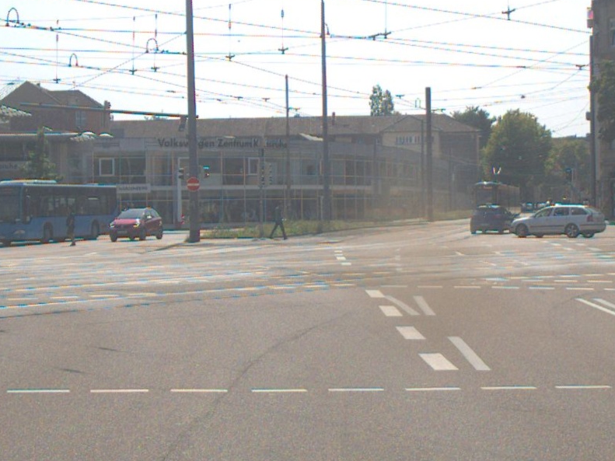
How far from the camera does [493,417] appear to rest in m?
9.59

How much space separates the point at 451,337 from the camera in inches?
617

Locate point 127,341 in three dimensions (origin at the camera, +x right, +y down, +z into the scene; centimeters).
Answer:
(-215, 126, 1492)

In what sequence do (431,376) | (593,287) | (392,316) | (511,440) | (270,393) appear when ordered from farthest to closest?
(593,287)
(392,316)
(431,376)
(270,393)
(511,440)

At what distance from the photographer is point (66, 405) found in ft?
33.0

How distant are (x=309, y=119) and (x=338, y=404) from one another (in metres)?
57.6

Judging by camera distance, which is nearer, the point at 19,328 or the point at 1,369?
the point at 1,369

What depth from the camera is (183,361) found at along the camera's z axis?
516 inches

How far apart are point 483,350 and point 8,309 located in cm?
804

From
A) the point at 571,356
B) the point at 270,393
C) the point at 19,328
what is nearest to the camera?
the point at 270,393

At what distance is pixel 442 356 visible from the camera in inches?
532

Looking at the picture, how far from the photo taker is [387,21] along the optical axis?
31639 mm

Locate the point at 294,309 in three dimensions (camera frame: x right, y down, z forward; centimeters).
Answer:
(-20, 114, 1898)

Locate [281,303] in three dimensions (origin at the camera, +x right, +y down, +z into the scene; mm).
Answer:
(-424, 1102, 19894)

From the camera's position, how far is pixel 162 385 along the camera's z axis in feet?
37.2

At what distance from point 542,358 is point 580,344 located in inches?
61.7

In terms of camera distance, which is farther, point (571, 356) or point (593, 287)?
point (593, 287)

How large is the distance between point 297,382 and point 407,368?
1573 mm

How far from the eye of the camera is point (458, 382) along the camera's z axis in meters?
11.5

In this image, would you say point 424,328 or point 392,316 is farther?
point 392,316

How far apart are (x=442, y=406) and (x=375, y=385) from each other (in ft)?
4.60

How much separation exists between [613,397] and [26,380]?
17.1ft

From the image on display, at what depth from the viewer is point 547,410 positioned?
9849mm
